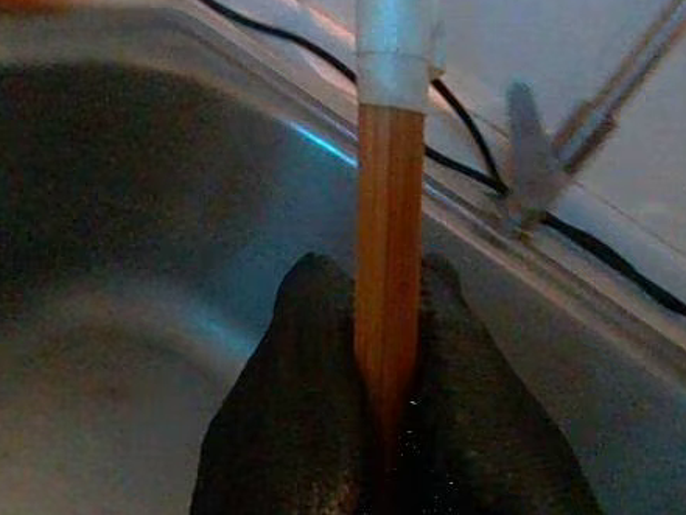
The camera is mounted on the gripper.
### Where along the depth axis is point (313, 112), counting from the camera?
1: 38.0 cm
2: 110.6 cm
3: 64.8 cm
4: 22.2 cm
1

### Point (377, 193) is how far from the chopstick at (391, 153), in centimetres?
0.5 cm

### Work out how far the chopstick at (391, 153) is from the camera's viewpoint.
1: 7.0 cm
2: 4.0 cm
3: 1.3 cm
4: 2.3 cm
1

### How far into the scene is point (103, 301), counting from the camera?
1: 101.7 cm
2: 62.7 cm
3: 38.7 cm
3

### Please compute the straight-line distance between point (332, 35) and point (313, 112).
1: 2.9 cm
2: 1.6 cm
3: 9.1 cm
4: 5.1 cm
3

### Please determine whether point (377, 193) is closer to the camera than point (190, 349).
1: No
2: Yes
2

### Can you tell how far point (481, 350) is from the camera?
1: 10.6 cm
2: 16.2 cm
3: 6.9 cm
3

